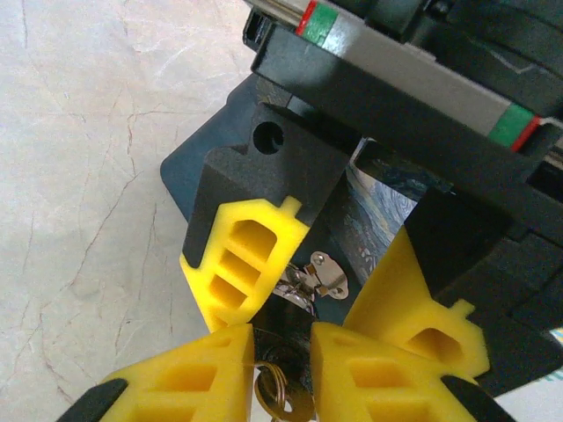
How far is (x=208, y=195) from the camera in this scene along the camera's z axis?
0.251ft

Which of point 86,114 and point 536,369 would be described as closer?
point 536,369

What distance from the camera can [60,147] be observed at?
146 millimetres

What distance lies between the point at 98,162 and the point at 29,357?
82 millimetres

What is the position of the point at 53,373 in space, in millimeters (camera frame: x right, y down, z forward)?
(-76, 55, 116)

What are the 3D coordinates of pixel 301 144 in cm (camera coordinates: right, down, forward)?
(0.5, -1.3, 6.6)

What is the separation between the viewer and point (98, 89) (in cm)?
17.0

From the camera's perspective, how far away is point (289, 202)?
0.226 ft

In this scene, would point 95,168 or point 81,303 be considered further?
point 95,168

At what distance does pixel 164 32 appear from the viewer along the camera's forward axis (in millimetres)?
221

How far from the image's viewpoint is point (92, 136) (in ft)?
0.519

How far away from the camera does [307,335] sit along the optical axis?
0.322 feet

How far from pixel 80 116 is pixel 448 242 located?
0.162 metres

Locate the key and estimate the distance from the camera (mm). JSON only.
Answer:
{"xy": [281, 400], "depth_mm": 95}

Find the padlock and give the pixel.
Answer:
(318,274)

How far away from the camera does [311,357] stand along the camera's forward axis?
0.292ft

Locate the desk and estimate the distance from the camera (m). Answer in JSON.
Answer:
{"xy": [79, 176], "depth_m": 0.147}

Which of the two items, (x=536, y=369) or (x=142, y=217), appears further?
(x=142, y=217)

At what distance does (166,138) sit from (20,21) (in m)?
0.079
